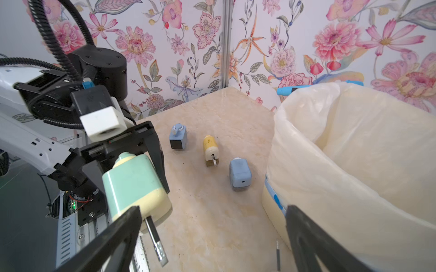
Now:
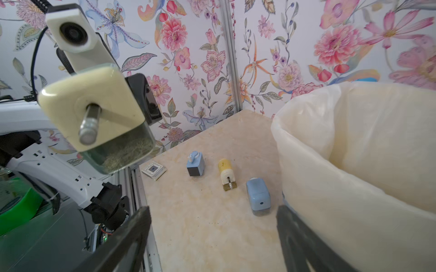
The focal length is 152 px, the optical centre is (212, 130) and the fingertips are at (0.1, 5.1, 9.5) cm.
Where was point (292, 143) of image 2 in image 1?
[297, 136]
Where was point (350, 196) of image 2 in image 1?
[345, 193]
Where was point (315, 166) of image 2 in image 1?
[318, 162]
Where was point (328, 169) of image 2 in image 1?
[332, 167]
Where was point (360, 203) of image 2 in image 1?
[353, 200]
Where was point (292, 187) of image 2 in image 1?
[281, 174]
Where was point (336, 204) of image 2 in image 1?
[328, 197]
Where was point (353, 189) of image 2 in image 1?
[351, 189]
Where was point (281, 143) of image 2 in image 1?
[283, 133]
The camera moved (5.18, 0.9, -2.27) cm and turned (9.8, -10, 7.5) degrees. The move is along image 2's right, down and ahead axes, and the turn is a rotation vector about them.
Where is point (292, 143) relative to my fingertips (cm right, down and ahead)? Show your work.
In image 1: (297, 136)
Lens distortion: small
Without the rotation = (297, 136) rotated by (-9.8, 10, -7.5) degrees = (340, 150)
Disparity in x = 340 - 292 = 48 px
Pixels from centre = 340 - 212 = 128 px
Depth = (focal length * move right - pixels from centre * move ahead) / disparity = (152 * 5.18 - 128 * (-2.27)) / 48 = (787.36 - (-290.56)) / 48 = 1077.92 / 48 = 22.5 cm
Right of the camera ~ 11.7 cm
Down from the camera ~ 1.8 cm
Offset = (right, down, depth) - fingertips = (11.7, 1.8, 22.5) - (0.1, 5.1, 9.5) = (11.6, -3.3, 13.0) cm
Between the fingers? no
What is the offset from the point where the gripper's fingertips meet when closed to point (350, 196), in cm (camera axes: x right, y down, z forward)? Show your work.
In image 1: (345, 193)
Lens distortion: small
Without the rotation = (345, 193) rotated by (-9.8, 10, -7.5) degrees = (431, 218)
Disparity in x = 431 - 350 = 81 px
Pixels from centre = 431 - 212 = 219 px
Depth = (focal length * move right - pixels from centre * move ahead) / disparity = (152 * 5.18 - 219 * (-2.27)) / 81 = (787.36 - (-497.13)) / 81 = 1284.49 / 81 = 15.9 cm
Right of the camera ~ 14.4 cm
Down from the camera ~ 6.4 cm
Offset = (right, down, depth) - fingertips = (14.4, 6.4, 15.9) - (0.1, 5.1, 9.5) = (14.3, 1.3, 6.4) cm
Between the fingers? no
